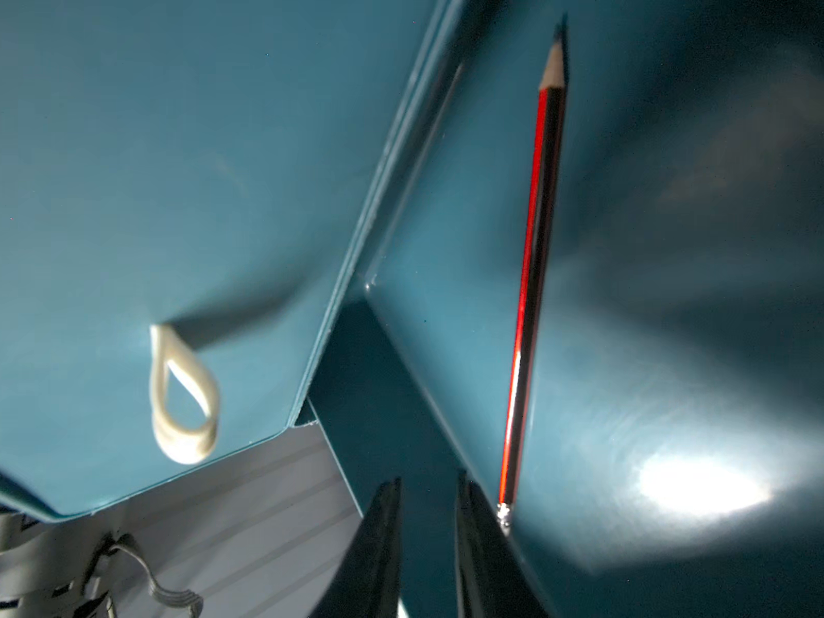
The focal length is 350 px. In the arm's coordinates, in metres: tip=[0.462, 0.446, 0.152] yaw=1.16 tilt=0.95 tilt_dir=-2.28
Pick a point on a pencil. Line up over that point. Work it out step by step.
Pencil: pixel (554, 73)
Going straight down, the gripper lands at: (563, 424)
Gap right in the picture ≈ 0.002 m
Gap up in the picture ≈ 0.106 m
Picture right, in the arm's axes = (cos(yaw), sin(yaw)) = (cos(1.16), sin(1.16)) = (0.399, 0.917)
Picture up, in the arm's axes = (-sin(yaw), cos(yaw)) = (-0.917, 0.399)
Move = gap right × picture right + gap up × picture up = 0.002 × (0.399, 0.917) + 0.106 × (-0.917, 0.399) = (-0.096, 0.044) m
Target = tip + move = (0.462, 0.446) + (-0.096, 0.044) = (0.366, 0.490) m
Length of the move = √((-0.096)² + 0.044²) = 0.106 m
Lined up before moving (within 0.02 m)? 0.106 ≥ 0.02, so no
